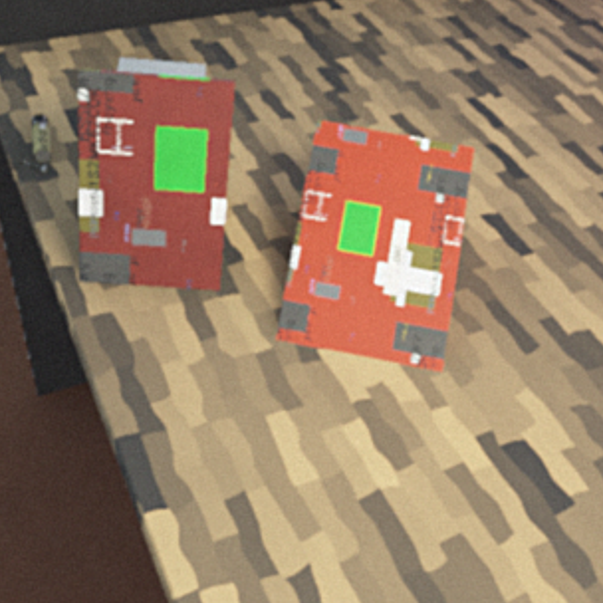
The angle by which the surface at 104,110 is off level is 66 degrees.
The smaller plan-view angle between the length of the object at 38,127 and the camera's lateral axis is 74 degrees.
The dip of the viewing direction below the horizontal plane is 48 degrees.
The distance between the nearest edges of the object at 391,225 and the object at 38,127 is 273 mm.
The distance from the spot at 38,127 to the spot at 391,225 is 401 mm.
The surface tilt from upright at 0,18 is 0 degrees.
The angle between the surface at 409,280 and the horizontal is 31 degrees.
